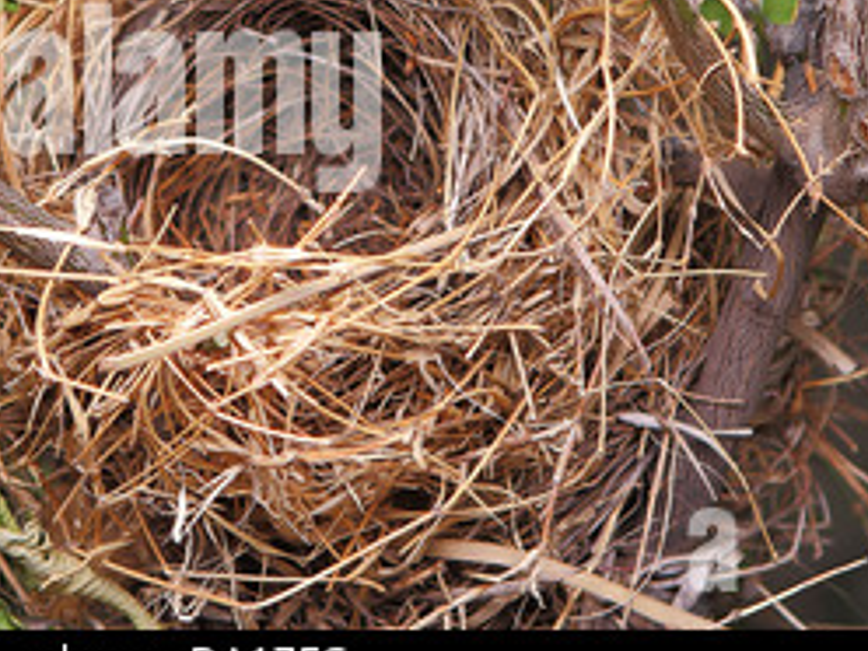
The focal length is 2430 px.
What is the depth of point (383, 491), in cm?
39.3
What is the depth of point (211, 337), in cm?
38.6
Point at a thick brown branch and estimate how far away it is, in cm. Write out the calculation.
Pixel: (747, 337)
Edge pixels: (677, 533), (796, 180)
Span in the image = sqrt((796 - 677)^2 + (533 - 180)^2) = 373 px
Physical span: about 6.1 cm
Depth = focal length * physical span / span in the image = 2430 * 6.1 / 373 = 39.7 cm
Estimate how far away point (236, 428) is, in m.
0.395
